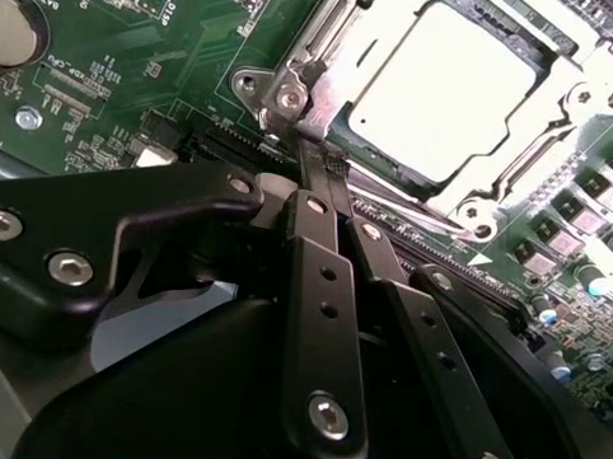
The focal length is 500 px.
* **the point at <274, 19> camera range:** 13.7 cm
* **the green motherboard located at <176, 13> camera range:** 13.5 cm
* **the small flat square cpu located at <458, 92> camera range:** 14.2 cm
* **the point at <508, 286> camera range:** 19.1 cm
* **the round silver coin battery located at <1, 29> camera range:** 13.0 cm
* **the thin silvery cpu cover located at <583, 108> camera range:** 14.7 cm
